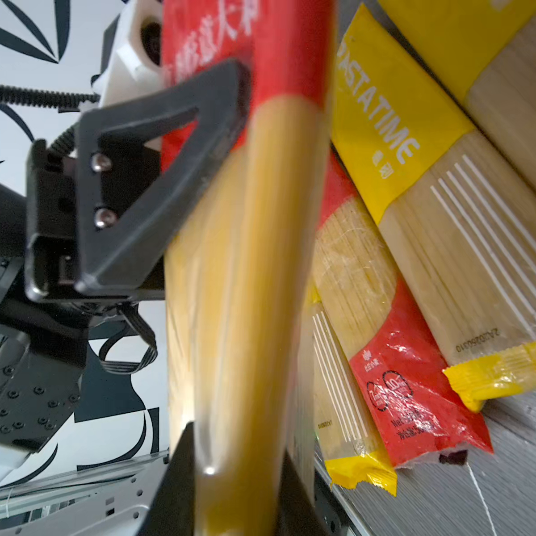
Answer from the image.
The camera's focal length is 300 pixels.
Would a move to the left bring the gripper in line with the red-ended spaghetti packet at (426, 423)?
No
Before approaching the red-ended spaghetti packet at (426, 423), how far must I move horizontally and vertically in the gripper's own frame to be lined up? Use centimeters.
12.5 cm right, 8.6 cm down
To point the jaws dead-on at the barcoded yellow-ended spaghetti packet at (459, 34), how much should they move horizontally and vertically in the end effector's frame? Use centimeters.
13.1 cm right, 12.4 cm up
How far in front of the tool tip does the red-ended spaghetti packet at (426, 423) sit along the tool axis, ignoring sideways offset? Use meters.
0.072 m
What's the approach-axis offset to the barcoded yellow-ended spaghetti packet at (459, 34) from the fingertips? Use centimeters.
15.3 cm
